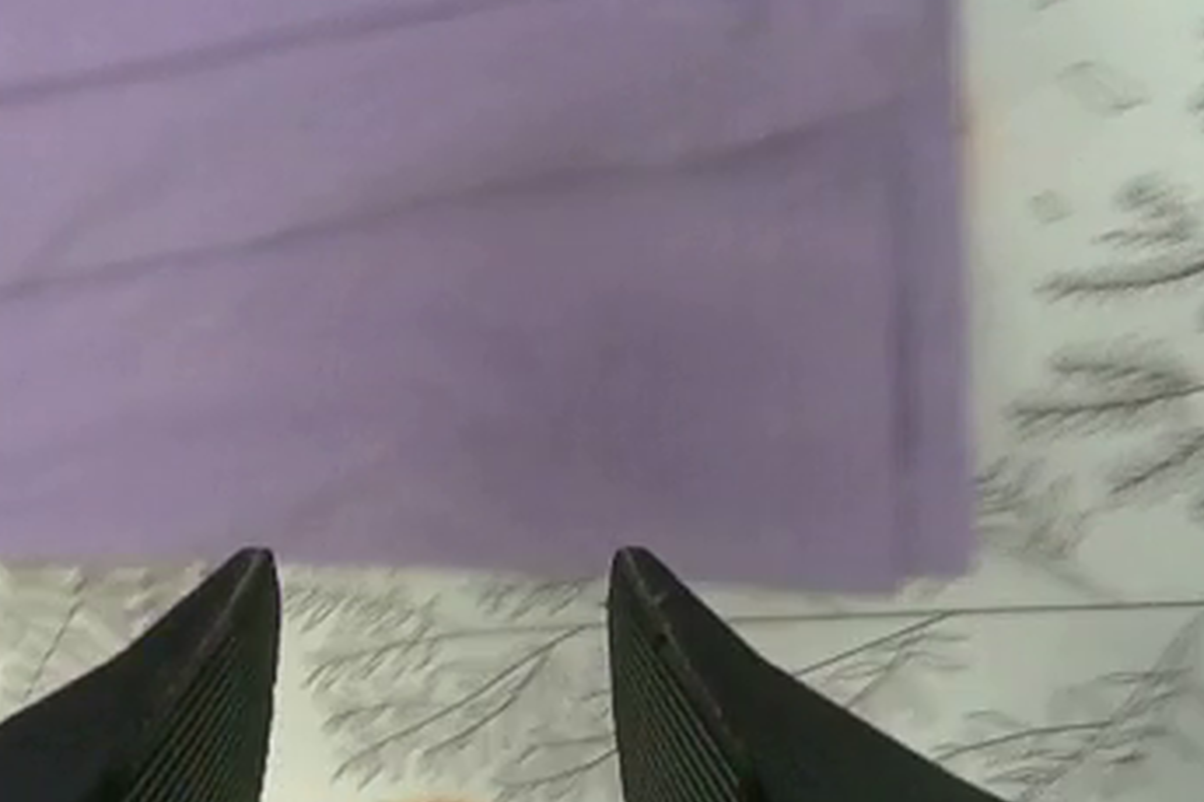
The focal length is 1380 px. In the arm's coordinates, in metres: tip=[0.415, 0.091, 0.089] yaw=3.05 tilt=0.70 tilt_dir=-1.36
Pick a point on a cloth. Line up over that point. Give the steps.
Cloth: at (362, 120)
Spot straight below the gripper: (559, 427)
Offset right in the image: about -0.033 m
Offset up in the image: about 0.048 m
Image right, in the arm's axes = (cos(yaw), sin(yaw)) = (cos(3.05), sin(3.05)) = (-0.996, 0.091)
Image up, in the arm's axes = (-sin(yaw), cos(yaw)) = (-0.091, -0.996)
Move = offset right * image right + offset up * image up = -0.033 * (-0.996, 0.091) + 0.048 * (-0.091, -0.996) = (0.029, -0.051) m
Target = tip + move = (0.415, 0.091) + (0.029, -0.051) = (0.444, 0.040) m
Distance to move = sqrt(0.029^2 + (-0.051)^2) = 0.059 m
Already lined up (within 0.02 m)? 0.059 >= 0.02, so no
